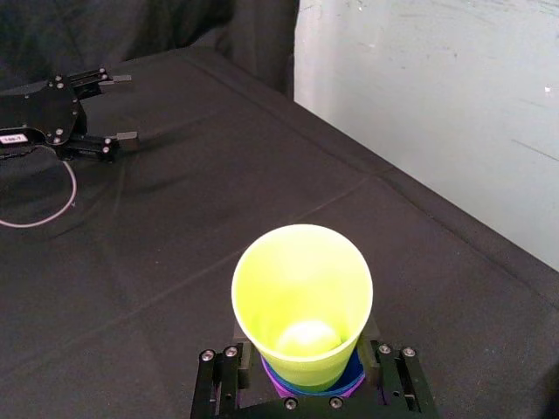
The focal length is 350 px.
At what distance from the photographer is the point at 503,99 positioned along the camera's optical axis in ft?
1.786

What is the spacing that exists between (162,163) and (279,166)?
158 millimetres

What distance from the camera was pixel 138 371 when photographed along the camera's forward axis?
0.270m

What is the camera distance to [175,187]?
0.429 m

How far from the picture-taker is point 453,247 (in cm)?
34.6

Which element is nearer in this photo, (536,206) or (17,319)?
(17,319)

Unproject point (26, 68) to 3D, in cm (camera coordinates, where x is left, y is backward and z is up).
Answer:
(49.4, -65.8, 28.3)

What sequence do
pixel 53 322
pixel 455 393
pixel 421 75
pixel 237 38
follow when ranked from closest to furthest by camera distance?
pixel 455 393
pixel 53 322
pixel 421 75
pixel 237 38

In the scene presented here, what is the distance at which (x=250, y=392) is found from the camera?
0.257 metres

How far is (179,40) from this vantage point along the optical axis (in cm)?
75.9

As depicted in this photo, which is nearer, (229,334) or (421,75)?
(229,334)

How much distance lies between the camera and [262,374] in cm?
26.6

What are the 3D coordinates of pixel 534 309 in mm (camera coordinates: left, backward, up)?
(-219, -296, -82)

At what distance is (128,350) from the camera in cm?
28.3

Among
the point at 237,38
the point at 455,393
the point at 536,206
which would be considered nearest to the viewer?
the point at 455,393

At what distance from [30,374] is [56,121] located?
0.219 meters

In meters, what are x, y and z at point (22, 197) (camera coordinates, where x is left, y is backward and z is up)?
(0.323, -0.423, 0.021)

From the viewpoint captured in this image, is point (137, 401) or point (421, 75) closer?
point (137, 401)

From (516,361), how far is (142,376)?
0.293 m

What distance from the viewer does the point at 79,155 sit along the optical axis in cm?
32.6

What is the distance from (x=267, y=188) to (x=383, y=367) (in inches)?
11.74

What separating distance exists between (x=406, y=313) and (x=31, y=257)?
0.378 m

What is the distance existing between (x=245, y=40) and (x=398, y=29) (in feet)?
1.132
